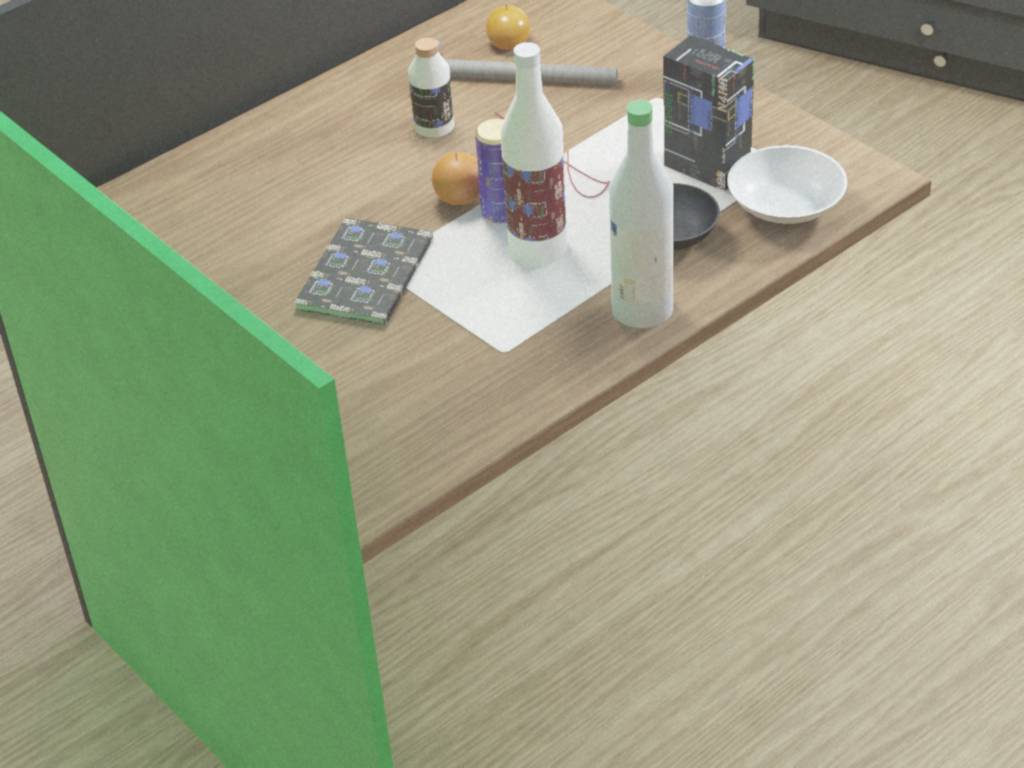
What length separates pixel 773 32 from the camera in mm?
4334

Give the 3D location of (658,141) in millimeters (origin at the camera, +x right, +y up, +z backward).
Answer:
(200, 332, -2780)

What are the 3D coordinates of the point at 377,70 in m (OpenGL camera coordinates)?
(-0.195, 0.455, -2.948)

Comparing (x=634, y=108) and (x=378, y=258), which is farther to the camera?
(x=378, y=258)

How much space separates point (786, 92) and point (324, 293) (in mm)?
1909

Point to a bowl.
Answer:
[787, 183]

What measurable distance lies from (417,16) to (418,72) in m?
0.315

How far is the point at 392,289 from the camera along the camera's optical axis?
8.393ft

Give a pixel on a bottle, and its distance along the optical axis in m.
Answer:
(430, 90), 2.766 m

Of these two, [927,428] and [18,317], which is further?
[927,428]

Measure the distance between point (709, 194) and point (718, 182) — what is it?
0.070 metres

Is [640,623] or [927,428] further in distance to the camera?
[927,428]

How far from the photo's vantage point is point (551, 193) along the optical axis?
2.525 meters

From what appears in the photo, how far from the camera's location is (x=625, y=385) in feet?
8.013

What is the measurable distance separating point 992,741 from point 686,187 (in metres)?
0.973

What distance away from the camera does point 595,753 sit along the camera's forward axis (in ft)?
9.837

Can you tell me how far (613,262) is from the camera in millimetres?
2458

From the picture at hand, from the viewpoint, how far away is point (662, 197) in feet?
7.801

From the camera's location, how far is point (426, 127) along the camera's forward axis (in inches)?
110.58
